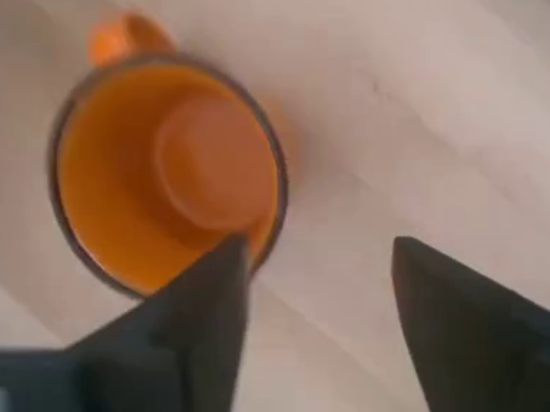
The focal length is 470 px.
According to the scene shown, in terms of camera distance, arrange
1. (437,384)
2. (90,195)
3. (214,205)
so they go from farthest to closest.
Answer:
(214,205) → (90,195) → (437,384)

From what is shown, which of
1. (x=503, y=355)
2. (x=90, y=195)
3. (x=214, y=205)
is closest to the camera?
(x=503, y=355)

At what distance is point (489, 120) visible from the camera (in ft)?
0.845

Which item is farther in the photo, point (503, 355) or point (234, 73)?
point (234, 73)

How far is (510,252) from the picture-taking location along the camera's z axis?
266 millimetres

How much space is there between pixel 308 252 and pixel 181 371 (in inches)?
9.07

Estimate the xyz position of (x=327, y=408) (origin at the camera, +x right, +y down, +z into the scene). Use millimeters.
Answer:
(34, 130, 305)

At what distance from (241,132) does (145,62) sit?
0.271 ft

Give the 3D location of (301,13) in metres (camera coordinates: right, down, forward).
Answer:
(0.016, -0.112, 0.267)

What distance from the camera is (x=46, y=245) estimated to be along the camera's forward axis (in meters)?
0.324

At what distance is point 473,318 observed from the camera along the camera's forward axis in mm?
73

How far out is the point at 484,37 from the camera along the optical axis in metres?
0.252

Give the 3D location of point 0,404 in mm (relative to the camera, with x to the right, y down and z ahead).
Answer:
(-21, 15, 36)

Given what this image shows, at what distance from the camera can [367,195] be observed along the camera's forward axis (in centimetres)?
27.8

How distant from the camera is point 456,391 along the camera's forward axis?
3.12 inches

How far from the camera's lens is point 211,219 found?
29.9 centimetres

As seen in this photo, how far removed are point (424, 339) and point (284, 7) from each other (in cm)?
22.9

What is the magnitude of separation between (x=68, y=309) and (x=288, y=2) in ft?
0.830

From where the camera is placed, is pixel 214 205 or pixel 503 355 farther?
pixel 214 205

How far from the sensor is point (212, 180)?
29.4cm

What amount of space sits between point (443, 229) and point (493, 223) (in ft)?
0.091

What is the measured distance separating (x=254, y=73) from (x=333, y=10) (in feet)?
0.191

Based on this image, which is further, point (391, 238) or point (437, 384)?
point (391, 238)
